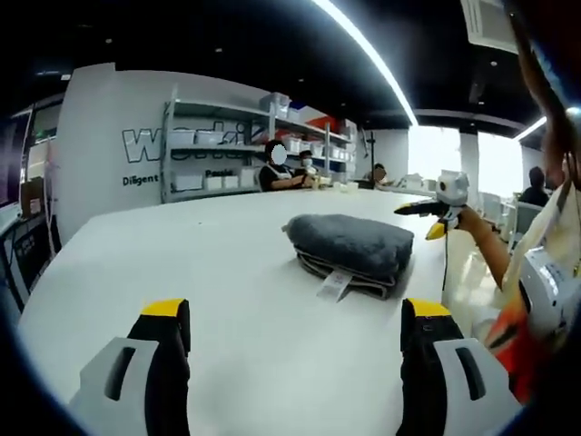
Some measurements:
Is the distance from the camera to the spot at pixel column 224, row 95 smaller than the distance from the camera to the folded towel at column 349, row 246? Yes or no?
no
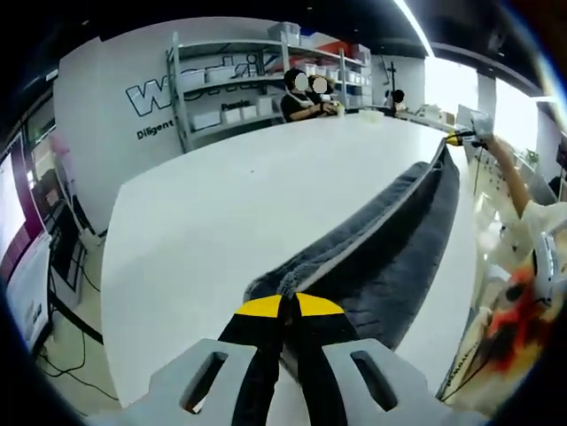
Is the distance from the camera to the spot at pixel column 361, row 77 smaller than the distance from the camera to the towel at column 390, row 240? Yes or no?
no
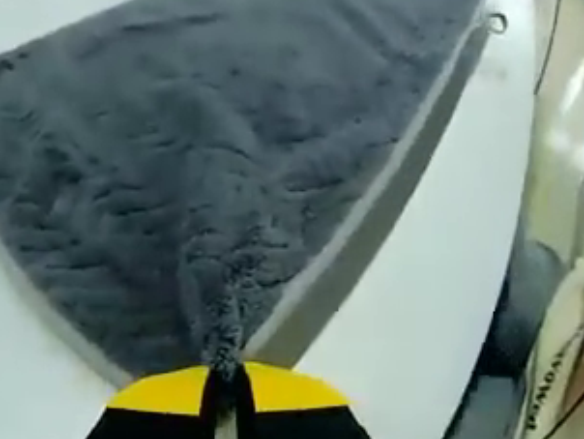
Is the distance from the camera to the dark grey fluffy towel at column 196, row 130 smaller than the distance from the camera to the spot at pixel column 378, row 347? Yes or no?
no
